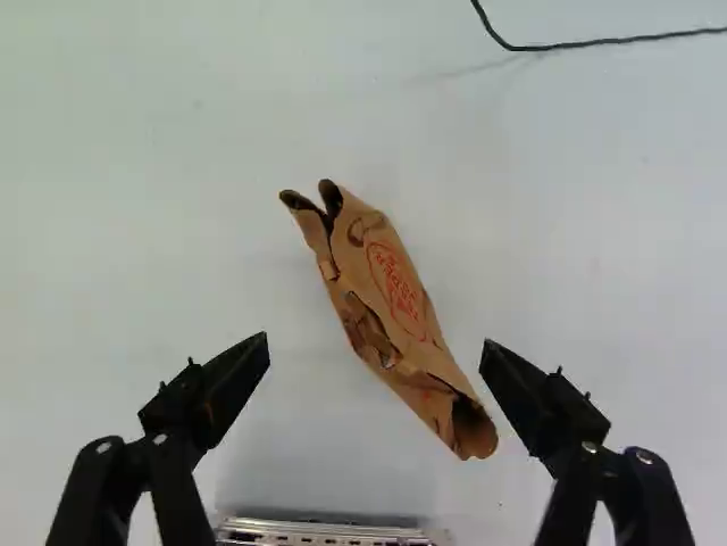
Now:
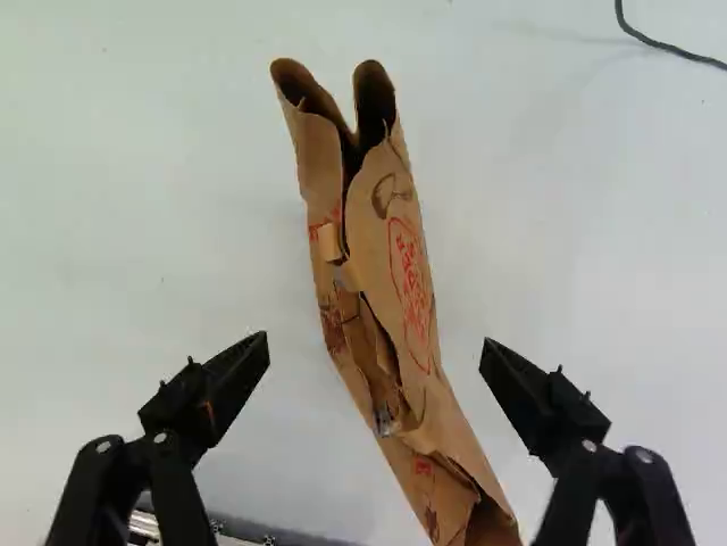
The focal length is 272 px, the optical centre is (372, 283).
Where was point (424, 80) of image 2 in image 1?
[374, 137]
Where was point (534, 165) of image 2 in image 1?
[476, 170]
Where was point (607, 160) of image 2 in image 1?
[535, 148]
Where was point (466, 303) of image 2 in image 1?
[455, 289]
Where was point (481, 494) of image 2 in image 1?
[457, 394]
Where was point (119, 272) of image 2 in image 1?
[195, 333]
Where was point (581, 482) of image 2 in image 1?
on the gripper
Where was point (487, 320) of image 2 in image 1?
[477, 298]
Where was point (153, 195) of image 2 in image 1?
[208, 272]
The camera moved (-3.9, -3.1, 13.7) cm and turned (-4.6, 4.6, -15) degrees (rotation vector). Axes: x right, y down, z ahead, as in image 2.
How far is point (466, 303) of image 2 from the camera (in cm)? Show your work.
Same point in image 1: (455, 289)
Lens distortion: small
Without the rotation = (455, 289) rotated by (4.6, -4.6, 15) degrees = (430, 286)
Disparity in x = 430 - 466 = -36 px
Pixels from centre = 430 - 372 = 58 px
Depth = (focal length × move right - pixels from centre × move ahead) / disparity = (272 × (-3.9) - 58 × 13.7) / (-36) = (-1060.8 - 794.6) / (-36) = -1855.4 / (-36) = 51.5 cm
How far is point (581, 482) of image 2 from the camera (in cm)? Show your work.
Same point in image 1: it moves with the camera, so can't triangulate
Depth ≈ 9.0 cm
